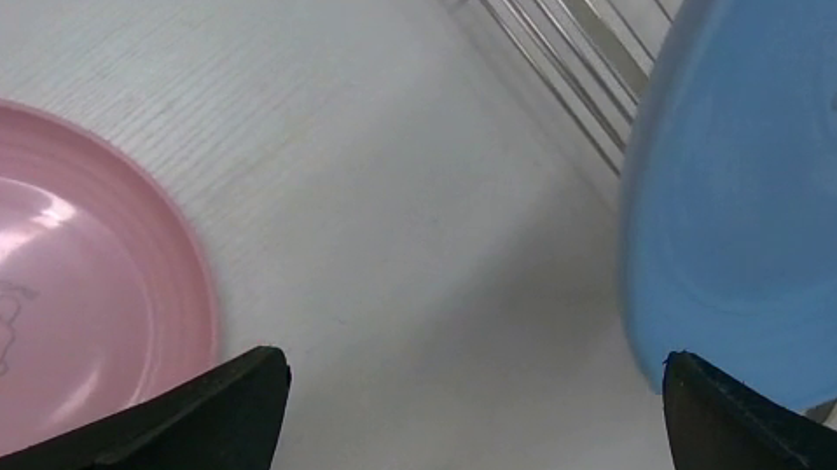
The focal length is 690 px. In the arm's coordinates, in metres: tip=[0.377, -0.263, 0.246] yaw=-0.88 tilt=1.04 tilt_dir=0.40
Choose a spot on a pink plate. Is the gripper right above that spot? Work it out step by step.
Pink plate: pixel (83, 301)
Going straight down, the gripper lands at: (295, 354)
Gap right in the picture ≈ -0.097 m
Gap up in the picture ≈ 0.024 m
Picture right, in the arm's axes = (cos(yaw), sin(yaw)) = (cos(-0.88), sin(-0.88)) = (0.637, -0.771)
Picture up, in the arm's axes = (-sin(yaw), cos(yaw)) = (0.771, 0.637)
Move = gap right · picture right + gap up · picture up = -0.097 · (0.637, -0.771) + 0.024 · (0.771, 0.637) = (-0.043, 0.090) m
Target = tip + move = (0.377, -0.263) + (-0.043, 0.090) = (0.334, -0.173) m
Distance to move = √((-0.043)² + 0.090²) = 0.100 m
Lined up (within 0.02 m)? 0.100 ≥ 0.02, so no
